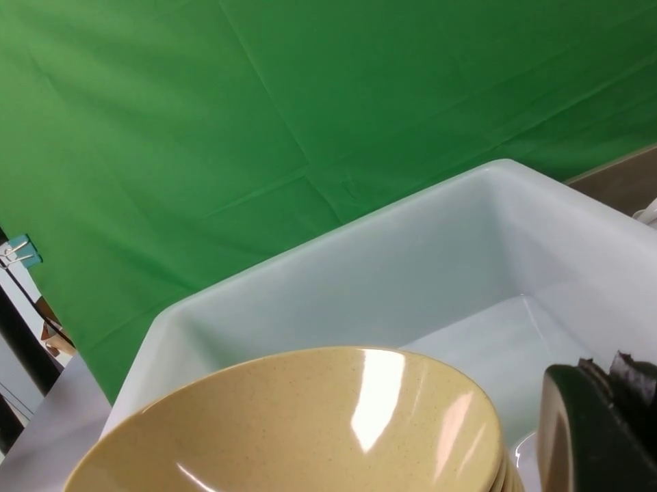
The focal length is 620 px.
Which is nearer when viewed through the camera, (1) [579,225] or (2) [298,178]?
(1) [579,225]

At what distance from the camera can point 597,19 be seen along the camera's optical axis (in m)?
0.629

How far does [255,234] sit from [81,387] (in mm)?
506

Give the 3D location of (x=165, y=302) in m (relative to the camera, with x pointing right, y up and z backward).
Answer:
(-0.186, -0.065, -0.720)

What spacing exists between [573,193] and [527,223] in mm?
82

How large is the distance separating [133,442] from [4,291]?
1085mm

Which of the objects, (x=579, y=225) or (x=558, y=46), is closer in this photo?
(x=579, y=225)

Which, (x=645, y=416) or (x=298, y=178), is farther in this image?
(x=298, y=178)

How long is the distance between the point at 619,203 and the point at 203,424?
508 mm

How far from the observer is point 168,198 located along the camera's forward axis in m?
0.686

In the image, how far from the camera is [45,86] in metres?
0.651

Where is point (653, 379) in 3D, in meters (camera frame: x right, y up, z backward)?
(0.053, -0.022, -0.098)

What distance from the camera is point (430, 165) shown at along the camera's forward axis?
67.5 centimetres

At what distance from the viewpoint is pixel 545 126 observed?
2.174 feet

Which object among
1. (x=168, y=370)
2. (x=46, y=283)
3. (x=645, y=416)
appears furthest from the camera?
(x=46, y=283)

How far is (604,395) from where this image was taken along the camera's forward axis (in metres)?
0.100

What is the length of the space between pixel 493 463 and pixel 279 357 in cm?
19.3

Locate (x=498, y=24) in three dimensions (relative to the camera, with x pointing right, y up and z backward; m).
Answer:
(0.175, 0.228, -0.632)

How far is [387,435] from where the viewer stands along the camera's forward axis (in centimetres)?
36.9

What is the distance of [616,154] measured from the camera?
67.2cm

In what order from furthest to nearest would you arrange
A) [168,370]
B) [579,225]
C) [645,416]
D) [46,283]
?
[46,283], [168,370], [579,225], [645,416]

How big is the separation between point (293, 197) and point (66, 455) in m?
0.457

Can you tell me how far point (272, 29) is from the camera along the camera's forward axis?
2.084ft
